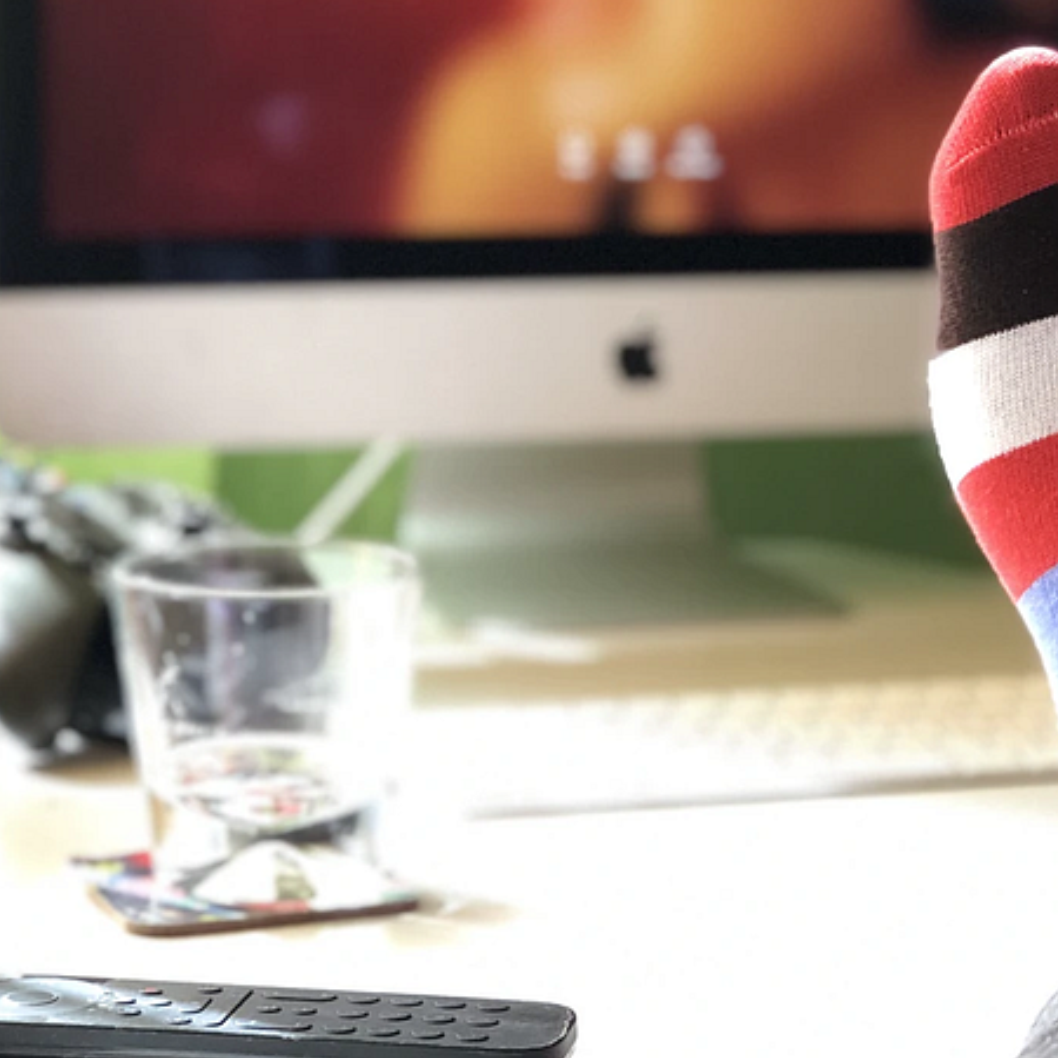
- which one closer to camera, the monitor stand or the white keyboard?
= white keyboard
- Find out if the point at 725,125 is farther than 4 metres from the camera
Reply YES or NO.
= NO.
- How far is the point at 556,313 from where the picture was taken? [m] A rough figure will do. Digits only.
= 2.0
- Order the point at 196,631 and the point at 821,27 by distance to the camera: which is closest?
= point at 196,631
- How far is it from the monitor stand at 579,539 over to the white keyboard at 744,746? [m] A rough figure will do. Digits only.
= 0.5
